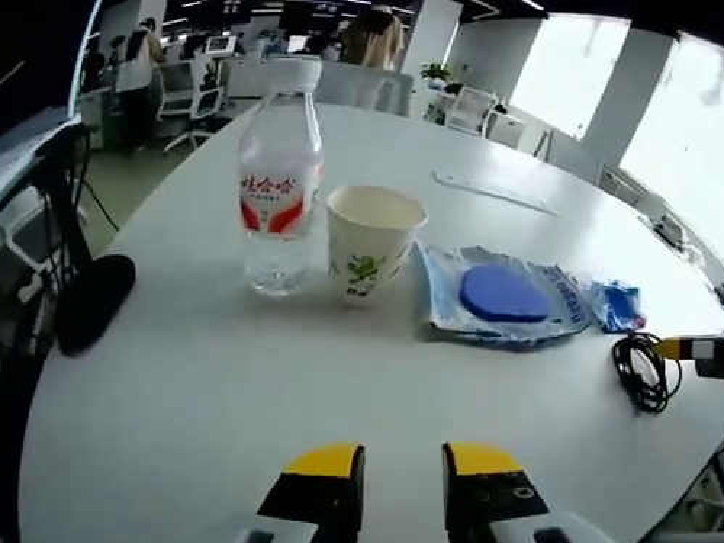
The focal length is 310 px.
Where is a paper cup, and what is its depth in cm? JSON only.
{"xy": [376, 241], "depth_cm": 19.9}
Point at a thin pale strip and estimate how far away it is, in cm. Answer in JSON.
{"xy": [492, 186], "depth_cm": 57.6}
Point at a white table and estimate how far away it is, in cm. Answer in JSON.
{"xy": [221, 415], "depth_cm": 15.7}
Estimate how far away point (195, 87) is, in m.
1.562
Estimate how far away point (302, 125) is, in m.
0.150
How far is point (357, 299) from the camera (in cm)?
24.4
